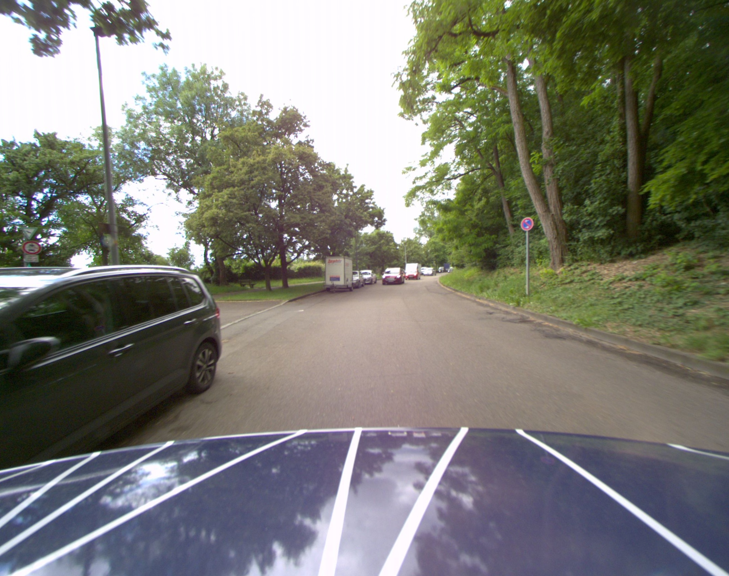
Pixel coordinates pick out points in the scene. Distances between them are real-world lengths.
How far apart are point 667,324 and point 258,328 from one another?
9.17 m

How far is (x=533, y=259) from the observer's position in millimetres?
15073

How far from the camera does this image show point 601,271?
31.8ft

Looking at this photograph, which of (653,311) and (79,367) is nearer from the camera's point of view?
(79,367)

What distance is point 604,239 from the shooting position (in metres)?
9.76

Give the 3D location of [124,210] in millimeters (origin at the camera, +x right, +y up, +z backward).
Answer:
(-21271, 6860, -27068)

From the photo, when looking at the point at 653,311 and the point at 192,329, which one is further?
the point at 653,311

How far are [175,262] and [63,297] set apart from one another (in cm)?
3755

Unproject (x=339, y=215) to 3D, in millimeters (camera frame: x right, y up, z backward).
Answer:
(-1741, 5080, -21667)

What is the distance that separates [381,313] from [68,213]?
26.4m

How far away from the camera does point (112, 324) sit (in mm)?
2813

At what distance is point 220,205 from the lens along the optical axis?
15.2 metres

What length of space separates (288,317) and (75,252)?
1608 centimetres

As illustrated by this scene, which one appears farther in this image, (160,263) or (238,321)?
(160,263)

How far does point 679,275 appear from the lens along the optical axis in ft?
23.7

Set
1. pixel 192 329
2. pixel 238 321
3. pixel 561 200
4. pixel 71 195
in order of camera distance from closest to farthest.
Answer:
pixel 192 329 → pixel 238 321 → pixel 561 200 → pixel 71 195

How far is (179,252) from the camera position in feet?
115

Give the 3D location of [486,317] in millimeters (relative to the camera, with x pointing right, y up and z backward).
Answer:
(3717, -889, -9724)

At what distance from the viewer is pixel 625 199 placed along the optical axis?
32.4 feet

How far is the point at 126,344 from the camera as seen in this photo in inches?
112

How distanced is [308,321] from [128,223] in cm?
2847

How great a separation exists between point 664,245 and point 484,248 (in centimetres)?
980

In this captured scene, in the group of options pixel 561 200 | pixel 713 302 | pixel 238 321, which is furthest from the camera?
pixel 561 200
